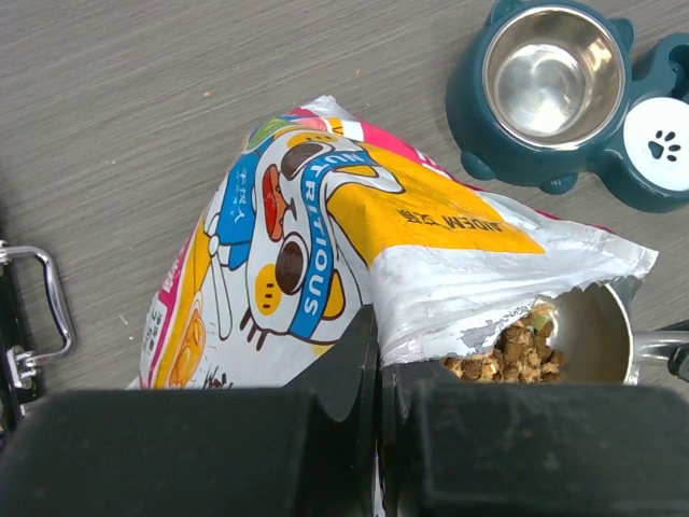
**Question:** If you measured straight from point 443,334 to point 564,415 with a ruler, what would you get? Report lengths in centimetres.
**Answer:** 7.7 centimetres

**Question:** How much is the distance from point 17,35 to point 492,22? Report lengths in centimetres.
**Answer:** 44.2 centimetres

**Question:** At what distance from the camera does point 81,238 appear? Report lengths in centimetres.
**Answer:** 43.7 centimetres

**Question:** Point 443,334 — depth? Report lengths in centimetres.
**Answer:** 10.8 centimetres

